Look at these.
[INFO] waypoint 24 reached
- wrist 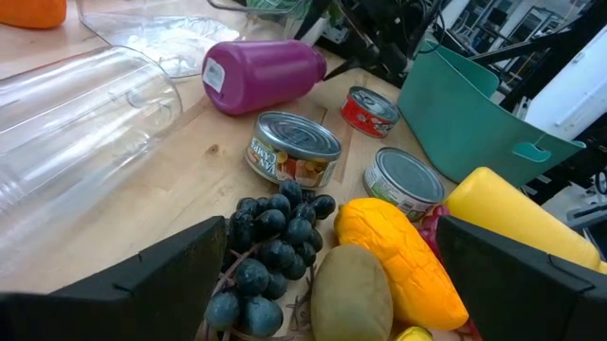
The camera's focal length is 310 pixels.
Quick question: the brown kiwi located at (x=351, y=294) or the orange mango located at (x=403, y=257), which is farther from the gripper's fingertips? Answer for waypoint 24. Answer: orange mango
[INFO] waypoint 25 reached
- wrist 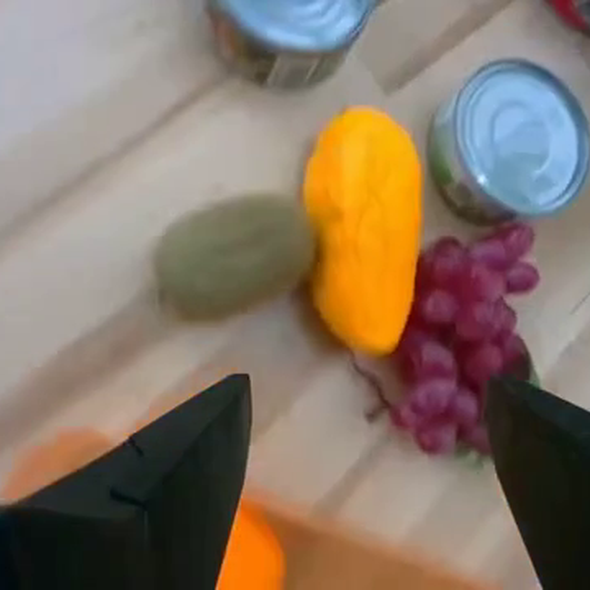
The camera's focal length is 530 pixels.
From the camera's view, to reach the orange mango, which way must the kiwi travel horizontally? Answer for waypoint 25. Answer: right
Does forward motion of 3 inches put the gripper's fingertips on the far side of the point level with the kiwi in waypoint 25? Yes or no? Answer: No
